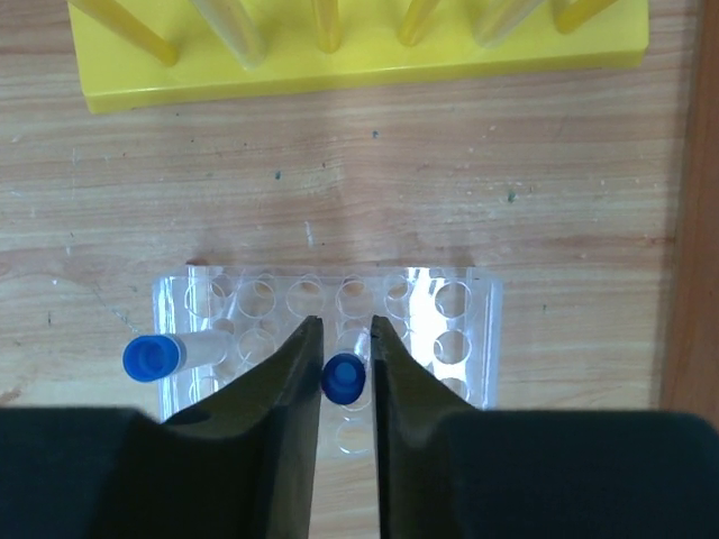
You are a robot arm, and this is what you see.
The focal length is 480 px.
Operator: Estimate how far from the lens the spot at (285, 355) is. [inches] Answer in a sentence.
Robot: The z-distance from the camera to the spot at (285, 355) is 4.3 inches.
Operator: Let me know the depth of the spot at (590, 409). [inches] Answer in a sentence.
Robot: The camera sees the spot at (590, 409) at a depth of 9.4 inches.
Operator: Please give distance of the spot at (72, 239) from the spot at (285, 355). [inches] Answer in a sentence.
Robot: distance from the spot at (72, 239) to the spot at (285, 355) is roughly 6.0 inches
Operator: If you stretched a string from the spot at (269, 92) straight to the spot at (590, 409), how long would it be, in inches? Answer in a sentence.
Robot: A straight line from the spot at (269, 92) to the spot at (590, 409) would be 8.4 inches long.
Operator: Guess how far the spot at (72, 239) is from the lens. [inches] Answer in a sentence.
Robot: The camera sees the spot at (72, 239) at a depth of 8.3 inches.
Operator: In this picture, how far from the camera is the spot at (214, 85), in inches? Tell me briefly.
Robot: The spot at (214, 85) sits 7.6 inches from the camera.
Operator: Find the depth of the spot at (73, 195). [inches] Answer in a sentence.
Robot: From the viewpoint of this photo, the spot at (73, 195) is 8.2 inches away.
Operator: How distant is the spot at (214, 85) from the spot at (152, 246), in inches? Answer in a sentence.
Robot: The distance of the spot at (152, 246) from the spot at (214, 85) is about 2.9 inches.
